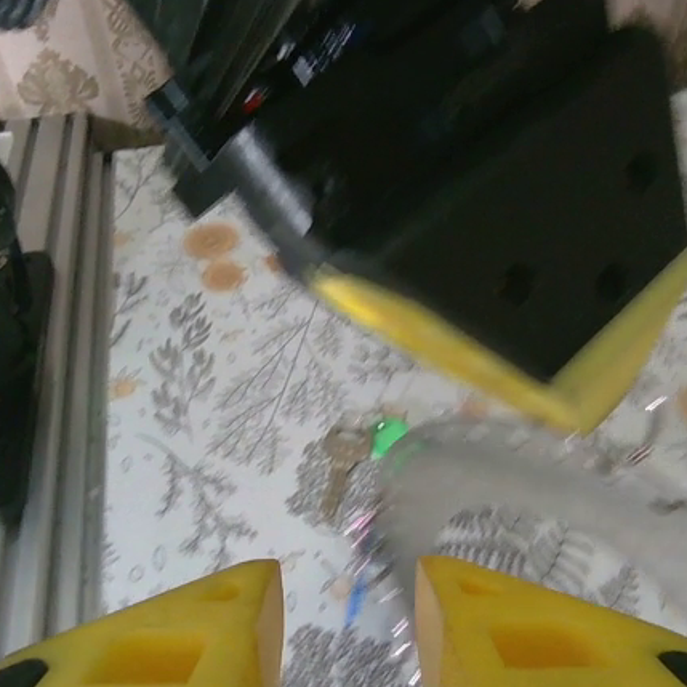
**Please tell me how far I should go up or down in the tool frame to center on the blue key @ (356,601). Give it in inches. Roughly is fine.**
down: 5 in

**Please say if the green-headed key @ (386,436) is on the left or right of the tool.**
right

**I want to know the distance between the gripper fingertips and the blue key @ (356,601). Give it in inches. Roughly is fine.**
7 in

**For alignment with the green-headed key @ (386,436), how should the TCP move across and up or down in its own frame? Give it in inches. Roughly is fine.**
right: 1 in, then down: 4 in

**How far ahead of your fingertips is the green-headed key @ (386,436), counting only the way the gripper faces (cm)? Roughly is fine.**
21 cm

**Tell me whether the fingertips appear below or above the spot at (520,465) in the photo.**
below

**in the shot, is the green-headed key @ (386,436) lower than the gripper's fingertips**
no

